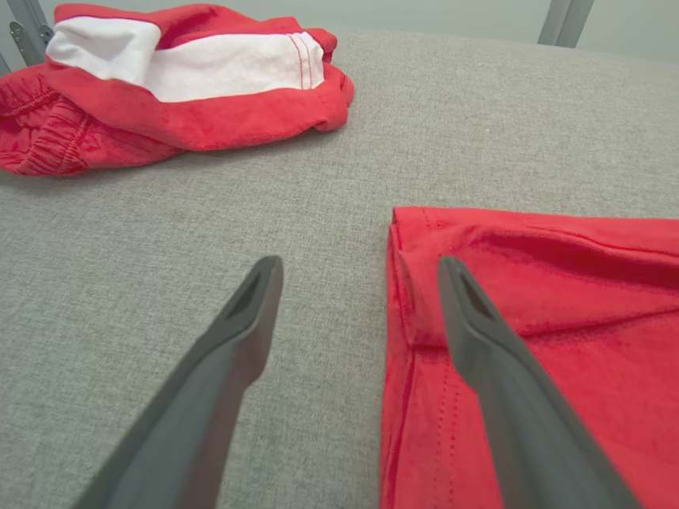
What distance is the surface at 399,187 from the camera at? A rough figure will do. 20 cm.
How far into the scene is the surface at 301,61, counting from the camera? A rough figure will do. 23 cm.
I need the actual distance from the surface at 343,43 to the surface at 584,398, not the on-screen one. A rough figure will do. 33 cm.
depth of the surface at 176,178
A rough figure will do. 21 cm.
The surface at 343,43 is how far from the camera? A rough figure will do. 34 cm.
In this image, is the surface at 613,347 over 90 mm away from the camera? Yes.
